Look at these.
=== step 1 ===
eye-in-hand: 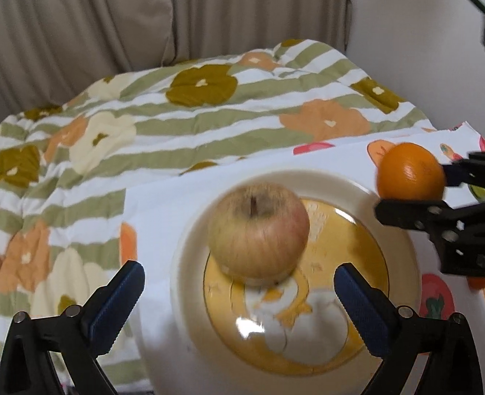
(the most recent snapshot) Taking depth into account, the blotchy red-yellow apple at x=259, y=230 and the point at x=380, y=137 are 0.293 m apart.
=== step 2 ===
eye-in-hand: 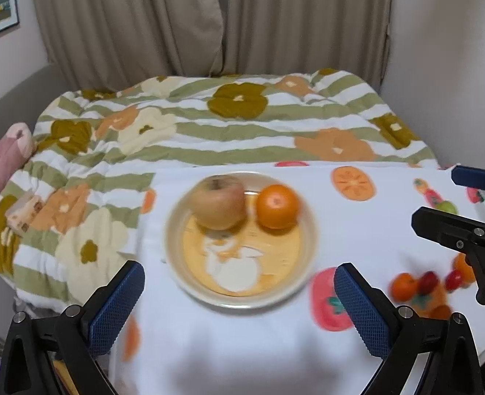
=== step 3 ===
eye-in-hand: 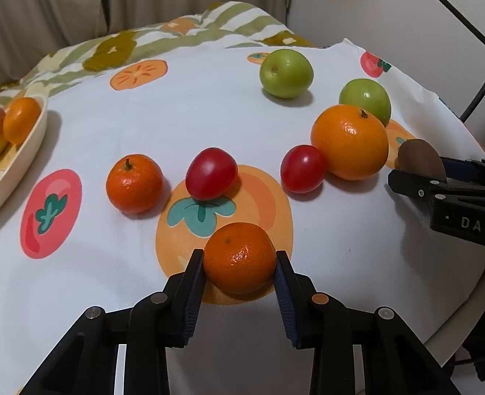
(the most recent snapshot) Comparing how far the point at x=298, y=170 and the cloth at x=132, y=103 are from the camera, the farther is the cloth at x=132, y=103.
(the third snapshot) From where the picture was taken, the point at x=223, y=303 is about 0.114 m away.
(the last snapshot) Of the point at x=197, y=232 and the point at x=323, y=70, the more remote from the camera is the point at x=323, y=70.
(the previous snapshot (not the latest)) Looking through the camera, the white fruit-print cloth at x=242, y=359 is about 0.196 m away.
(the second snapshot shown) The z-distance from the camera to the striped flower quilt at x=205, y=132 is 0.773 m.
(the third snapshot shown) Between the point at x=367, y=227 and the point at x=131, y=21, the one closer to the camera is the point at x=367, y=227.
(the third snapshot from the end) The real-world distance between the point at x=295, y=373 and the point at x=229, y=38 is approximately 1.304 m.
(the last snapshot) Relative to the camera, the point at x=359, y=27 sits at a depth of 0.624 m.
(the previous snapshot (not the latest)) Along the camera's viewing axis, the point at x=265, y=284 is 0.249 m out.
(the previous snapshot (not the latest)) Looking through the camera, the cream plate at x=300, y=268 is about 0.246 m away.
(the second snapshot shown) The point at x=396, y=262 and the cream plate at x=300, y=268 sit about 0.156 m from each other.
